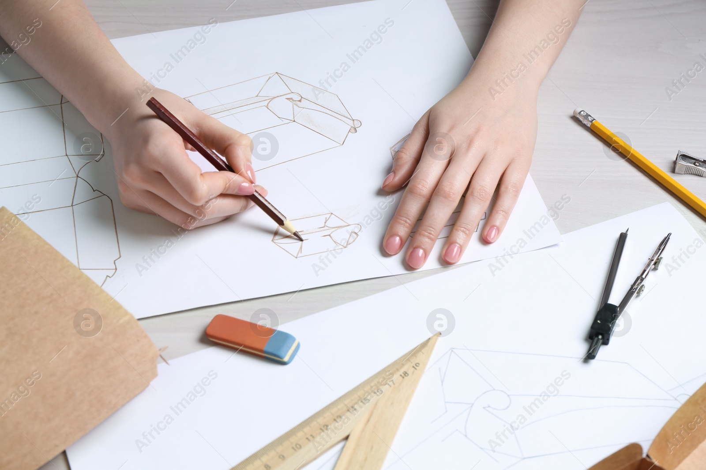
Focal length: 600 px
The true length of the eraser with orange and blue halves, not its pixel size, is 0.061 m.
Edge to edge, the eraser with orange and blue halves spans 0.019 m.
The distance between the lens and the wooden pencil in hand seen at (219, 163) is 0.426 m.
